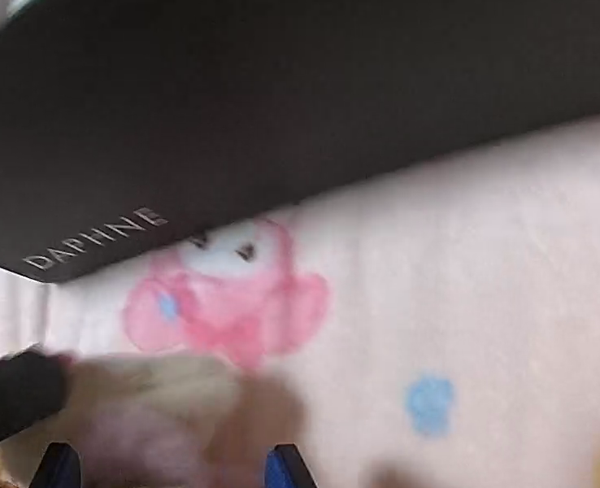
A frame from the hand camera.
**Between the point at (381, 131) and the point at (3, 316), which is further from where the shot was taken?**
the point at (3, 316)

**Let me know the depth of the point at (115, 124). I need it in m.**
0.128m

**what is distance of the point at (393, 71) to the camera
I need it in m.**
0.126m

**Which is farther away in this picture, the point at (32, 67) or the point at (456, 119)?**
the point at (456, 119)

